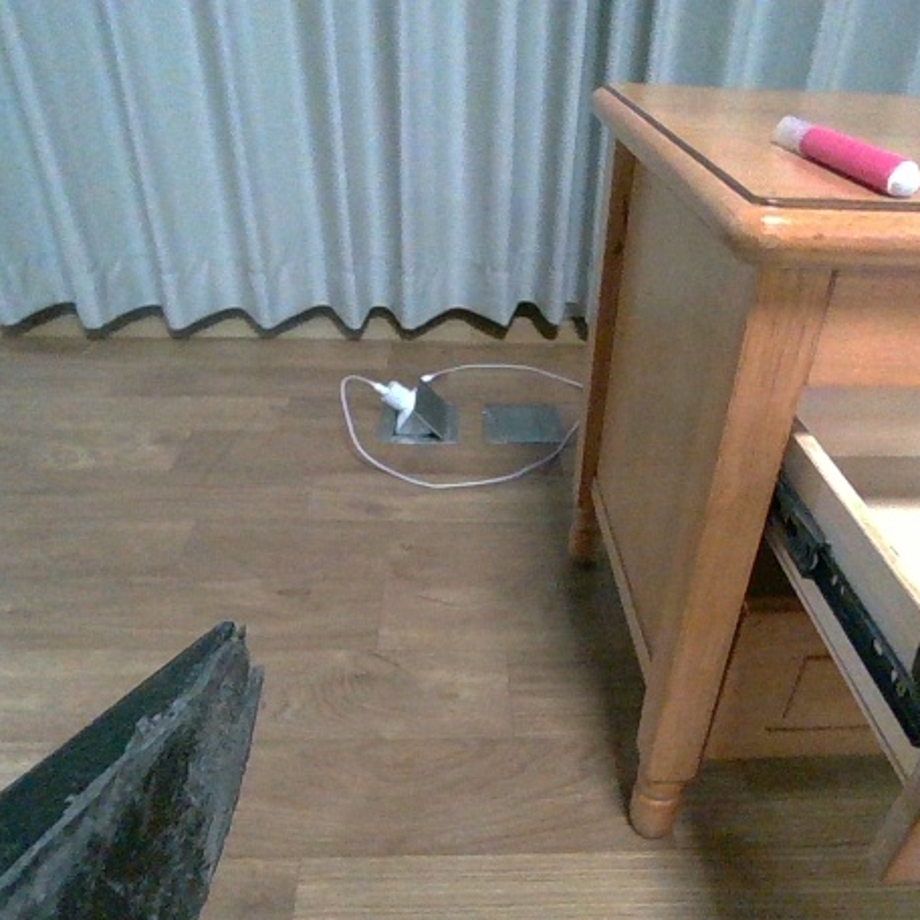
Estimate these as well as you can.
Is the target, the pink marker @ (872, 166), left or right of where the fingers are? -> Right
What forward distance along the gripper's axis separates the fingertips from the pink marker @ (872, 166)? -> 12.7 inches
